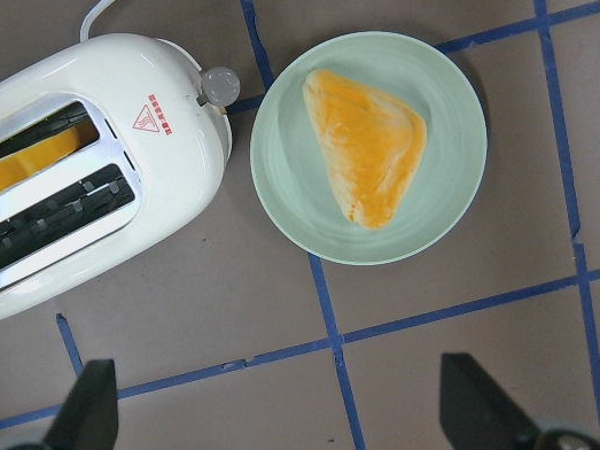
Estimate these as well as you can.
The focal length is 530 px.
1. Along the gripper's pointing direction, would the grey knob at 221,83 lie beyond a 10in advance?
no
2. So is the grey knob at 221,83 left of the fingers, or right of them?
My answer: left.
